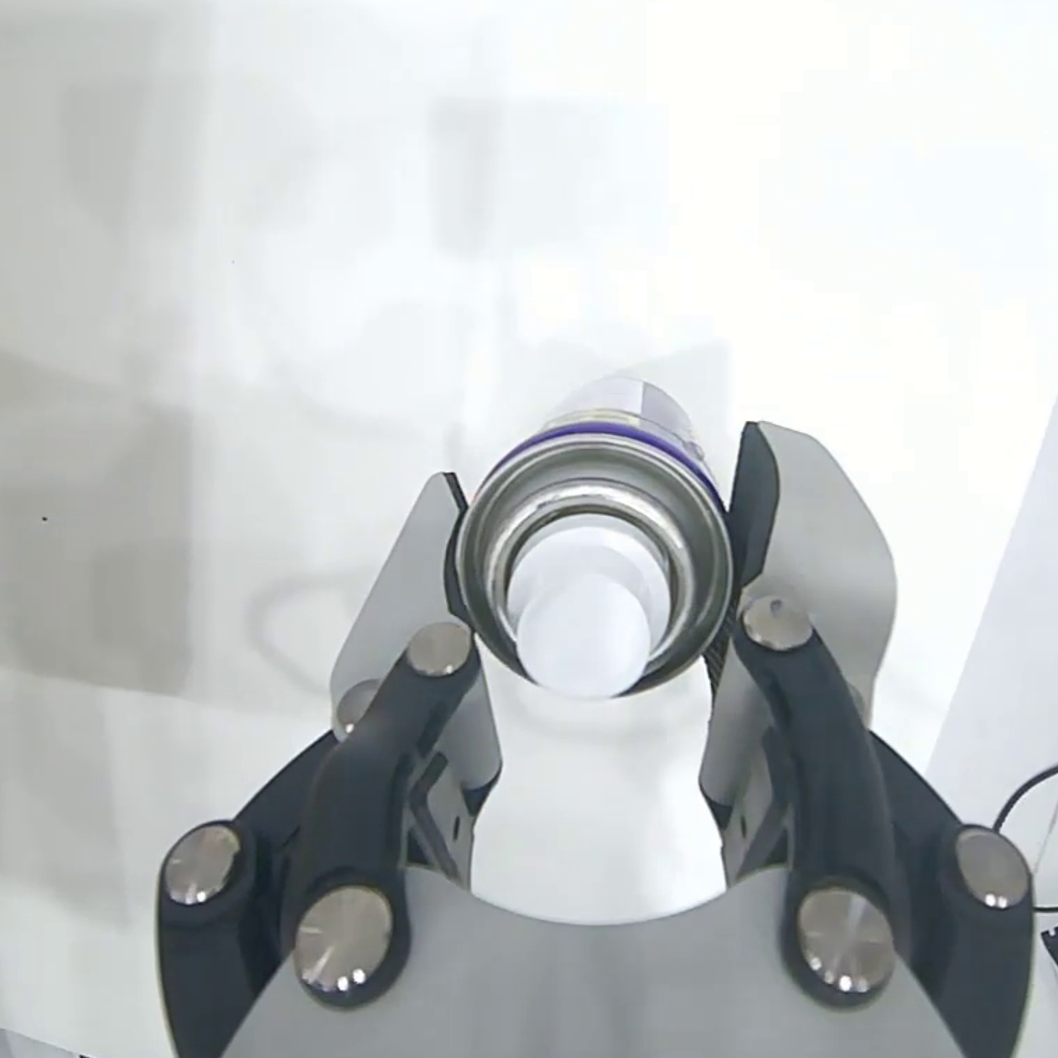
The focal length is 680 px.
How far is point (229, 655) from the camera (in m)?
0.238
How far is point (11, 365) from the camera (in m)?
0.216
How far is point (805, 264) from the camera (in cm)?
19.4
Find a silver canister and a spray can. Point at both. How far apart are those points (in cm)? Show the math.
Silver canister: at (619, 450), depth ≈ 9.8 cm
Spray can: at (594, 563), depth ≈ 8.9 cm
Gap in the image plane ≈ 1.5 cm
Depth gap = 9.8 - 8.9 = 0.9 cm
Straight-line distance = sqrt(gap in the image plane^2 + depth gap^2) = sqrt(1.5^2 + 0.9^2) = 1.7 cm
